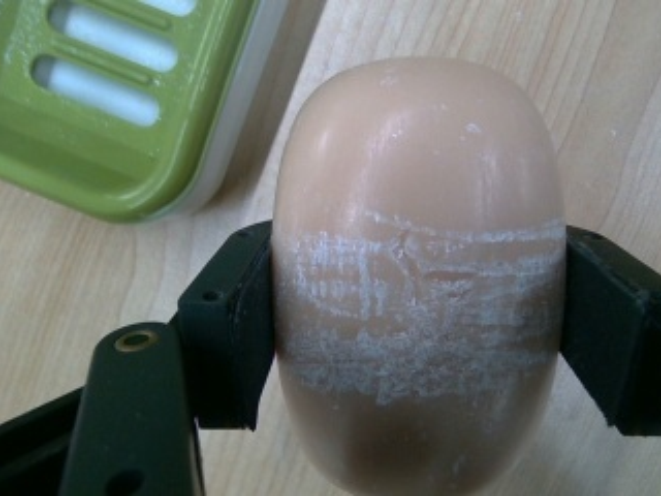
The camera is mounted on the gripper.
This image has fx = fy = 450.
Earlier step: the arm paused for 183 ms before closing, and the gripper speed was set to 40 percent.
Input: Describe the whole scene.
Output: Two dark gripper fingers hold a smooth, tan, rounded object with white, flaky scuff marks across its middle. Behind it is a light wood-grain surface, with a slotted green dish with a white base at the upper left.
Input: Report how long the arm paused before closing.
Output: The arm paused for 183 ms before closing.
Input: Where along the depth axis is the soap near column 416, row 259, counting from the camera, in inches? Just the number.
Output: 2.6
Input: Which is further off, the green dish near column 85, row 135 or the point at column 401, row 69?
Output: green dish near column 85, row 135
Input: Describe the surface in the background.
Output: It is a light-coloured surface with a wood-grain pattern.
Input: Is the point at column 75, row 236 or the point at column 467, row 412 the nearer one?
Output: point at column 467, row 412
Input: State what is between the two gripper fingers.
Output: A tan, rounded object that looks like a bar of soap is between the fingers.
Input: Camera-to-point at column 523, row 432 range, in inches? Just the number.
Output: 3.0
